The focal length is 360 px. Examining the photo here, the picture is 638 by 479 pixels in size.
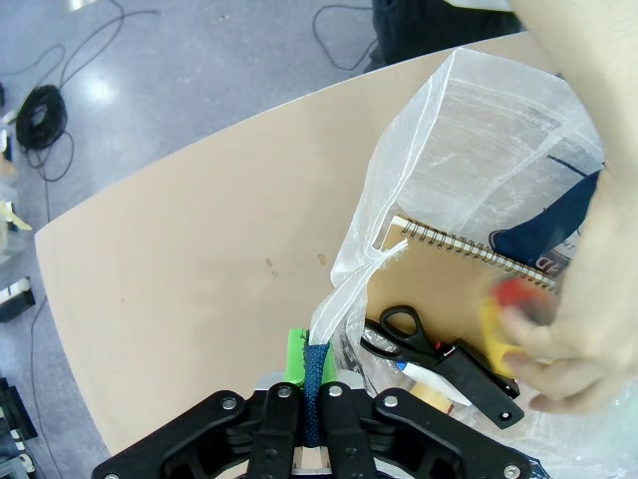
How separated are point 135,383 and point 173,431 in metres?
0.369

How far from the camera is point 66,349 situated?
0.398 m

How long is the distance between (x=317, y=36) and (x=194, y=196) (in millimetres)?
1274

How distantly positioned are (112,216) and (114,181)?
1.137 metres

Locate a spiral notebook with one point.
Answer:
(469,254)

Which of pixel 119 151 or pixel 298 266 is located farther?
pixel 119 151

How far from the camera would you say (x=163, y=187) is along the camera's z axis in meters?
0.406

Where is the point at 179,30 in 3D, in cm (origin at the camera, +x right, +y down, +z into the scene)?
(-60.7, -100.2, 139.5)

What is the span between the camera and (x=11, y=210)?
132.3 centimetres

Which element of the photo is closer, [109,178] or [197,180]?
[197,180]

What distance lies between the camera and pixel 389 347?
33.8cm

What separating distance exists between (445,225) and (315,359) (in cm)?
28.7

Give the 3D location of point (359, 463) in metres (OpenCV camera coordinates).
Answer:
(0.012, 0.052, 0.075)

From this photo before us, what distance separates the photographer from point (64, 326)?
400 millimetres

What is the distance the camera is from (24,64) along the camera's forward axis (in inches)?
57.39

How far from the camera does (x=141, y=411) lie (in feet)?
1.254

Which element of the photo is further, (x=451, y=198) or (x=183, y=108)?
(x=183, y=108)

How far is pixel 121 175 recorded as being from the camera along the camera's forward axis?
1354 mm
